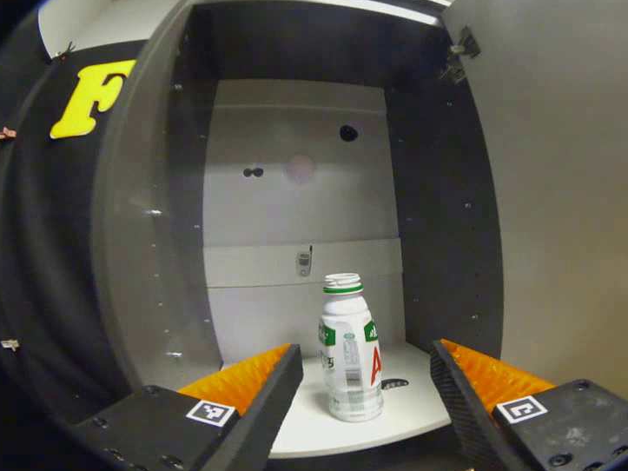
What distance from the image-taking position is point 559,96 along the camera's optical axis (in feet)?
0.451

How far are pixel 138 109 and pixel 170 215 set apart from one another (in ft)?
0.481

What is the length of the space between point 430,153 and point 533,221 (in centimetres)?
22.1

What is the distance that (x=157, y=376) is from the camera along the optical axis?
7.29 inches

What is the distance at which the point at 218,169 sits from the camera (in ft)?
1.523

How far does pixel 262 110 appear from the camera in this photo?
48.6 cm

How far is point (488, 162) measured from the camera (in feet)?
0.814

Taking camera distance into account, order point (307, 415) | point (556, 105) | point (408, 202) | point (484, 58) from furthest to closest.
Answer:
point (408, 202) → point (307, 415) → point (484, 58) → point (556, 105)

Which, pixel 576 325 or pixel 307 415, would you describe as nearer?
pixel 576 325

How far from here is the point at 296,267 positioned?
47.3 centimetres

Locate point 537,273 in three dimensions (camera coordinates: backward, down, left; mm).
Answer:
(-196, 46, -204)

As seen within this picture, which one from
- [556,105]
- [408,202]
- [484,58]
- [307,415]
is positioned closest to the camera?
[556,105]

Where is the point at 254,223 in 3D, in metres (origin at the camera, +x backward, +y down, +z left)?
(-0.469, -0.021, 0.102)

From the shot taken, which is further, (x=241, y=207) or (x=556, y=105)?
(x=241, y=207)

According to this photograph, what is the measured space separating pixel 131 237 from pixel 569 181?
366 millimetres

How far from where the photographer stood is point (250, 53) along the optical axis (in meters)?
0.369

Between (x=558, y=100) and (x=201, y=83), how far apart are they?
47.3 cm

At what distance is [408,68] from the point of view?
1.287ft

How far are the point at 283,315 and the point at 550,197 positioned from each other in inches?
17.06

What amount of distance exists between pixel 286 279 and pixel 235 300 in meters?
0.097

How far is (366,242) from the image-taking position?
49.9 cm

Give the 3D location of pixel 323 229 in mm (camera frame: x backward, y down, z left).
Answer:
(-491, -11, -17)

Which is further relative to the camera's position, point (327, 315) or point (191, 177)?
point (191, 177)
